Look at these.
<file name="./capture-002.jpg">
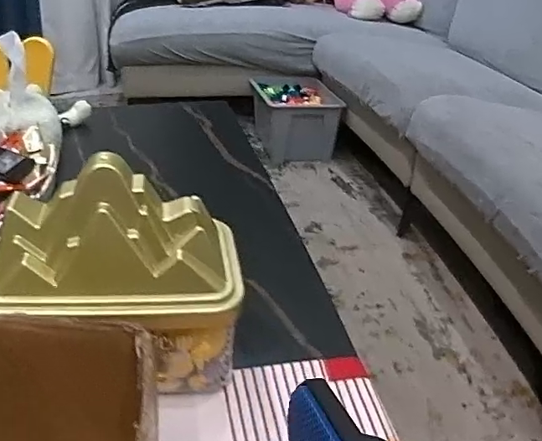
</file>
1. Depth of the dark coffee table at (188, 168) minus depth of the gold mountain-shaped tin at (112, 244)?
Estimated 432 mm.
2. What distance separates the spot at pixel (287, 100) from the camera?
Looks like 1727 mm.
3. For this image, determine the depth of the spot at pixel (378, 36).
I'd estimate 1778 mm.
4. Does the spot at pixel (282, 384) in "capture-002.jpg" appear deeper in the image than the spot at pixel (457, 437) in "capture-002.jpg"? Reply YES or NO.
NO
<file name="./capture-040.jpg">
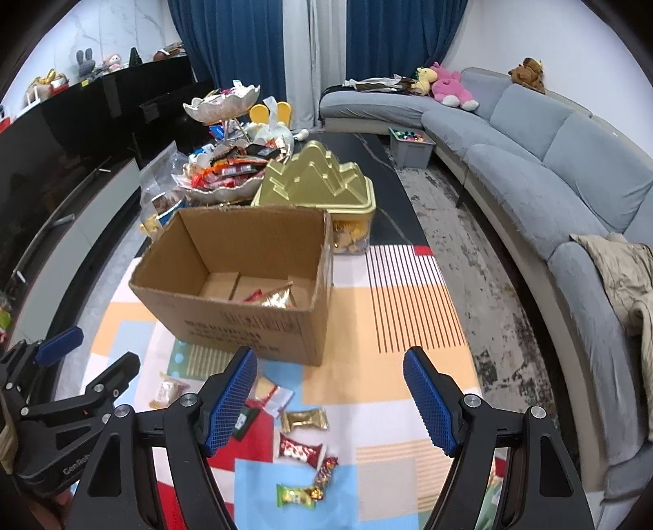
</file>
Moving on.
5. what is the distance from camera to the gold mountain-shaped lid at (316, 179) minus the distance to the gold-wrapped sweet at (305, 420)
By about 94 mm.
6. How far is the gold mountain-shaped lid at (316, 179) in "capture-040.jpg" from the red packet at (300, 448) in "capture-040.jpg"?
It comes to 369 mm.
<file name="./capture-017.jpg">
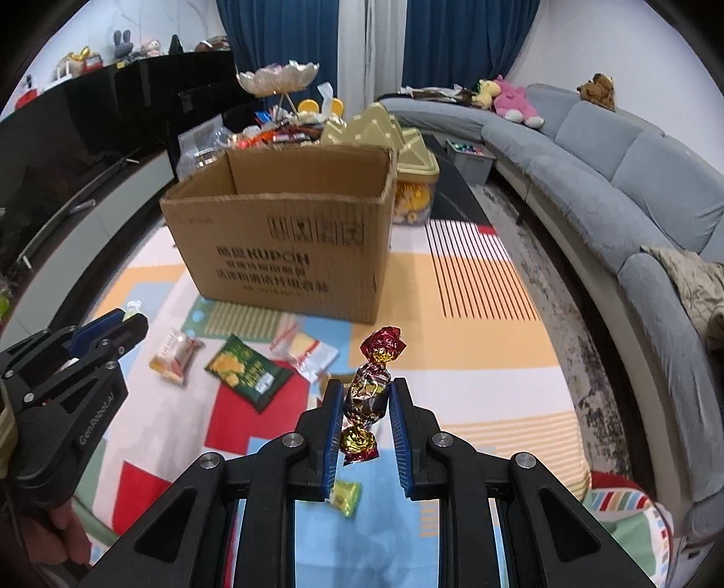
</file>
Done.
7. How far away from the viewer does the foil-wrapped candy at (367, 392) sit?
104 mm, roughly.
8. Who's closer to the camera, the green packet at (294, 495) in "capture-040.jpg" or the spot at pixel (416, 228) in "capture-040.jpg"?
The green packet at (294, 495) in "capture-040.jpg" is the nearer one.
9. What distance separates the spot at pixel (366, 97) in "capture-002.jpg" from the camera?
Around 1454 mm.
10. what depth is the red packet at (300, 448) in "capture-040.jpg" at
I'd estimate 241 mm.
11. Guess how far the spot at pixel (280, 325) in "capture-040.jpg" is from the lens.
Approximately 230 mm.
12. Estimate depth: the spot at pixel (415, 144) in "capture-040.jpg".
That's 1398 mm.
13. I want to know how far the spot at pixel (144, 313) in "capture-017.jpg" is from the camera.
312 mm, roughly.
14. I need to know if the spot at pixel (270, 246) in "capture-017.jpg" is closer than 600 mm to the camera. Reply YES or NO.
YES
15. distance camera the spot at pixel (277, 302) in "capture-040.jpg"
314 mm.
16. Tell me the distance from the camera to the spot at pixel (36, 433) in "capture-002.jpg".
It's 320 mm away.
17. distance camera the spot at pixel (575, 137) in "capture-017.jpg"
I'd estimate 1156 mm.
